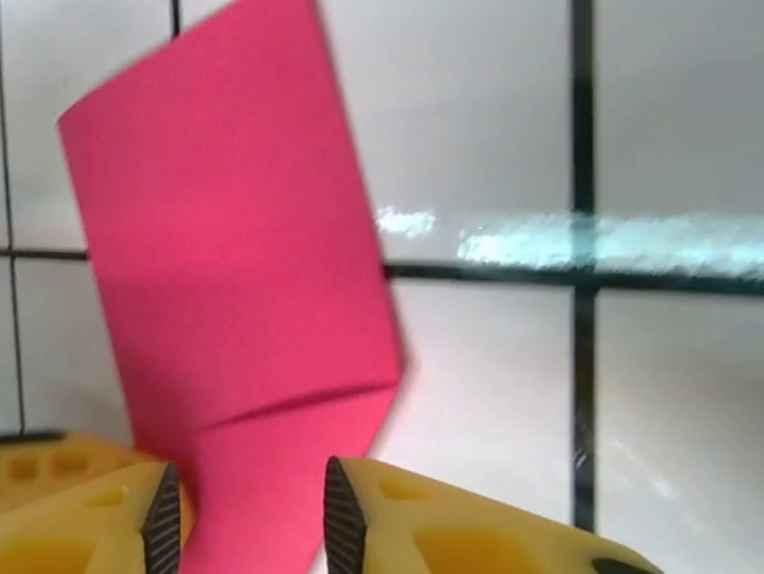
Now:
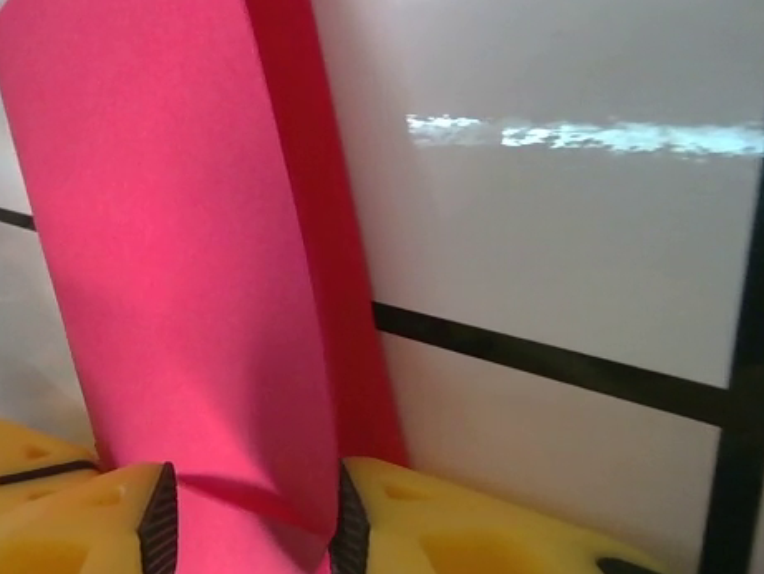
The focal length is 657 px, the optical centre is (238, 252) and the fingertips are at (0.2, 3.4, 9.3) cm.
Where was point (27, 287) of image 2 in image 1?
[77, 312]
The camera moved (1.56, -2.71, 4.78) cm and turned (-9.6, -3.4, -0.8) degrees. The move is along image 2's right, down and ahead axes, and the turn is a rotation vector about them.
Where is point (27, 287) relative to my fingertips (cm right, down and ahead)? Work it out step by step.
Same point in image 1: (77, 312)
Lens distortion: small
Corrected for the turn = (77, 312) rotated by (9.6, 3.4, 0.8) degrees = (118, 200)
Shift in x = 118 - 27 = 91 px
Pixels from centre = 118 - 238 = -120 px
Depth = (focal length * move right - pixels from centre * move ahead) / shift = (657 * 1.56 - (-120) * 4.78) / 91 = (1024.92 - (-573.6)) / 91 = 1598.52 / 91 = 17.6 cm
Right of the camera = (x - centre x) * depth / focal length = (27 - 238) * 17.6 / 657 = -5.7 cm
Down from the camera = (y - centre y) * depth / focal length = (287 - 252) * 17.6 / 657 = 0.9 cm
Offset = (right, down, depth) - fingertips = (-5.7, 0.9, 17.6) - (0.2, 3.4, 9.3) = (-5.9, -2.5, 8.3) cm
Between the fingers? no
